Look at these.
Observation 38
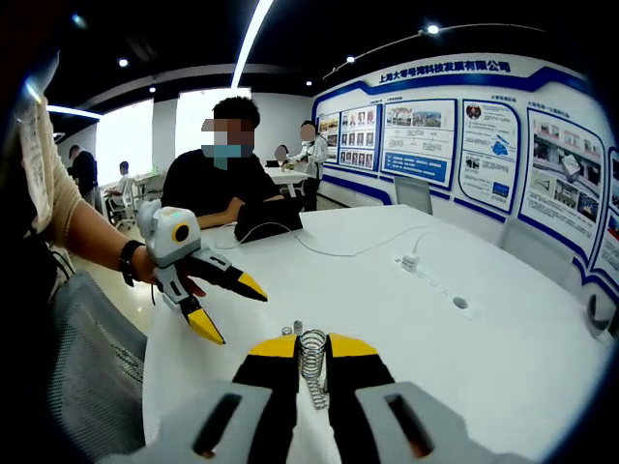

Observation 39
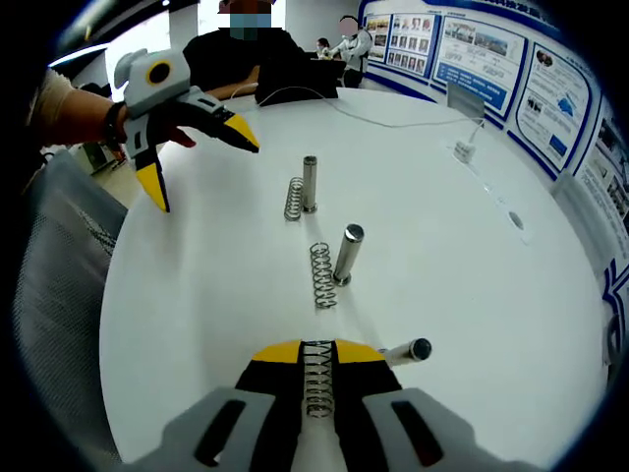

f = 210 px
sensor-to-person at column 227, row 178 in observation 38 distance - 709 millimeters.
